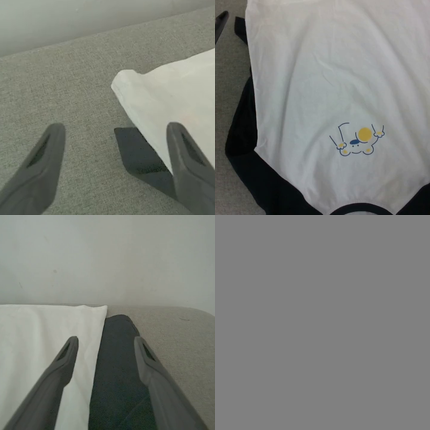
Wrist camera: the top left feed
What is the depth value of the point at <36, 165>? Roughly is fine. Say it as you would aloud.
Three inches
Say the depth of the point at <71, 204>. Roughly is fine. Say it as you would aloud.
Seven inches
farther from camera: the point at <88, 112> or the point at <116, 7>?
The point at <116, 7>
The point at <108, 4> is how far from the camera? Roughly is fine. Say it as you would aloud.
Fourteen inches
